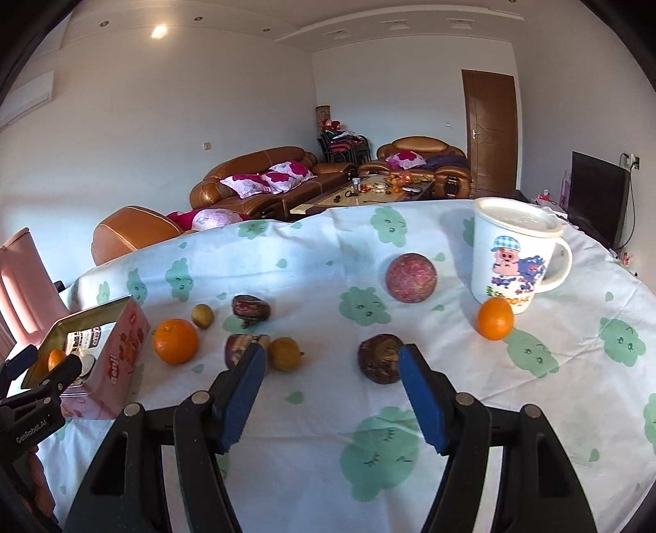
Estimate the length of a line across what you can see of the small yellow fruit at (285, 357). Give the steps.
Physical size ≈ 2.8 cm
Endpoints: (283, 337), (288, 372)
Size in the image = sqrt((288 - 283)^2 + (372 - 337)^2) = 35 px
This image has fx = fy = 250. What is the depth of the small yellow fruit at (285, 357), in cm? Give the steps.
Depth = focal length * physical size / size in the image = 250 * 2.8 / 35 = 20.0 cm
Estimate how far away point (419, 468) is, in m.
0.112
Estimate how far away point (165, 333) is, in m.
0.197
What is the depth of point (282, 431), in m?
0.149
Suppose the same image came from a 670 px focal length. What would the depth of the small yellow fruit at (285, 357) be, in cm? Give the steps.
Depth = focal length * physical size / size in the image = 670 * 2.8 / 35 = 53.6 cm
